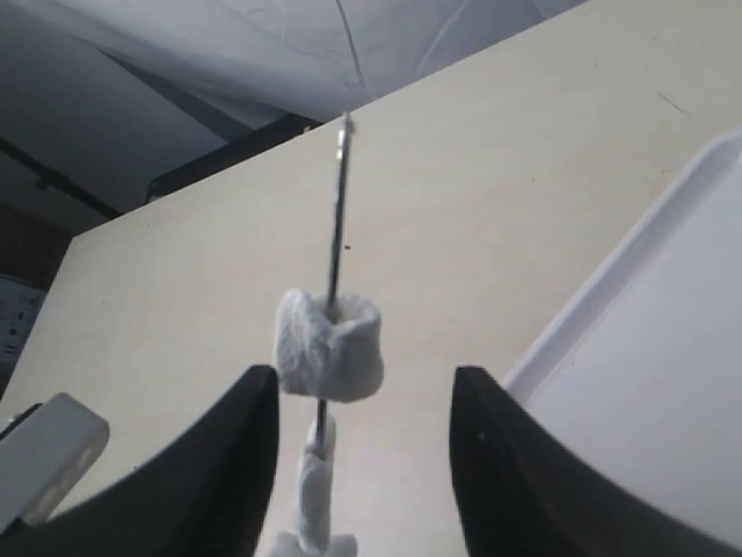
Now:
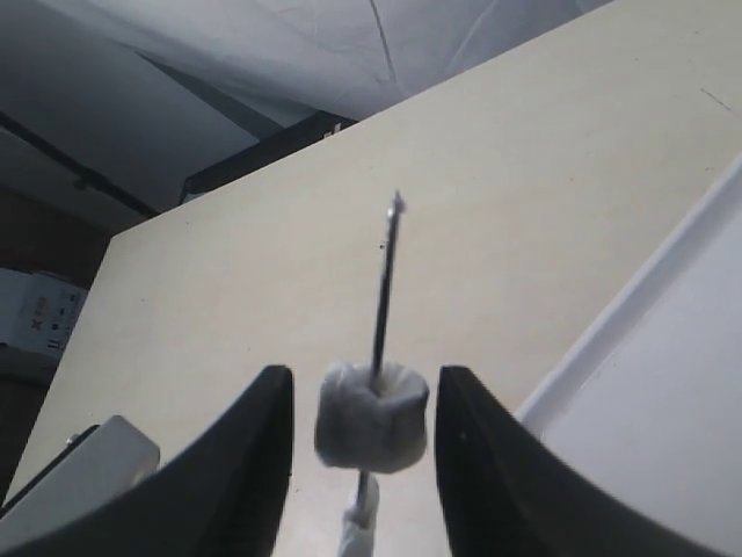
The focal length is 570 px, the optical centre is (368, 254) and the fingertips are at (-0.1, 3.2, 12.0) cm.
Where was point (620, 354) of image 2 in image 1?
[578, 352]
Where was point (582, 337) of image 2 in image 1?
[543, 334]
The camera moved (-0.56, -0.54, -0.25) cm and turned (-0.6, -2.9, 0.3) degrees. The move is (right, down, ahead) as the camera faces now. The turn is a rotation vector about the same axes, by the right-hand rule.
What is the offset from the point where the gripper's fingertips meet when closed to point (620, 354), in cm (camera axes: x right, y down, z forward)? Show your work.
Same point in image 1: (578, 352)
Lens distortion: small
Without the rotation = (578, 352) rotated by (0.6, 2.9, -0.3) degrees = (612, 347)
Shift in x = 612 − 620 = -8 px, too small to triangulate
Estimated depth ≈ 33.5 cm
Right of the camera = (x − centre x) × depth / focal length = (620 − 368) × 33.5 / 570 = 14.8 cm
Down from the camera = (y − centre y) × depth / focal length = (354 − 254) × 33.5 / 570 = 5.9 cm
From the fingertips = (right, down, depth) − fingertips = (14.8, 5.9, 33.5) − (-0.1, 3.2, 12.0) = (14.9, 2.7, 21.5) cm
Between the fingers? no
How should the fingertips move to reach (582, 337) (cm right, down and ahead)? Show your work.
Same point in image 1: (543, 334)
Lens distortion: small
Without the rotation = (543, 334) rotated by (0.6, 2.9, -0.3) degrees = (575, 328)
Shift in y = 328 − 337 = -9 px, too small to triangulate
Estimated depth ≈ 34.7 cm
Right of the camera = (x − centre x) × depth / focal length = (582 − 368) × 34.7 / 570 = 13.0 cm
Down from the camera = (y − centre y) × depth / focal length = (337 − 254) × 34.7 / 570 = 5.1 cm
From the fingertips = (right, down, depth) − fingertips = (13.0, 5.1, 34.7) − (-0.1, 3.2, 12.0) = (13.1, 1.9, 22.7) cm
Between the fingers? no
